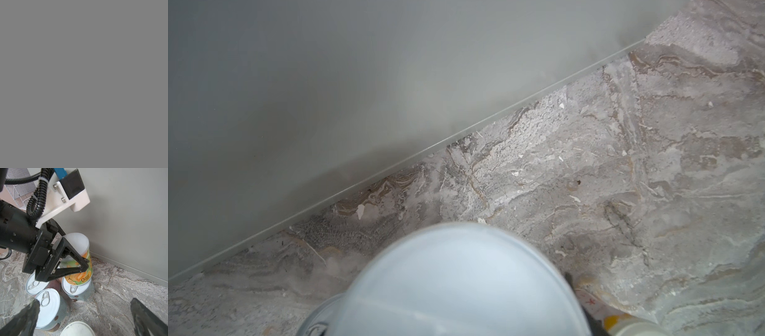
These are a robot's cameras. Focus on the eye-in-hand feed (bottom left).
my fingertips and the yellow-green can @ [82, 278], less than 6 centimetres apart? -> nope
